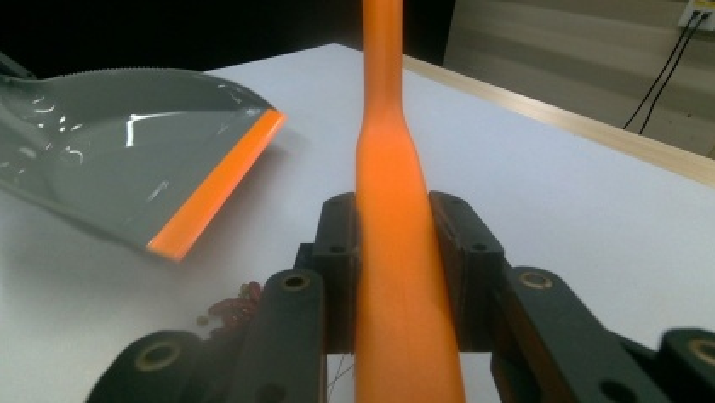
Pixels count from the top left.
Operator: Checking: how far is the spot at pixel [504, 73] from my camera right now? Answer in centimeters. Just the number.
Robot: 144.0
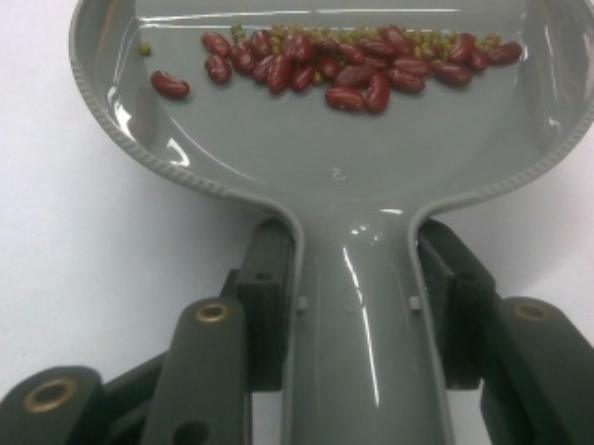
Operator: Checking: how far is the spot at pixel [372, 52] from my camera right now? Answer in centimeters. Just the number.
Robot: 16.1
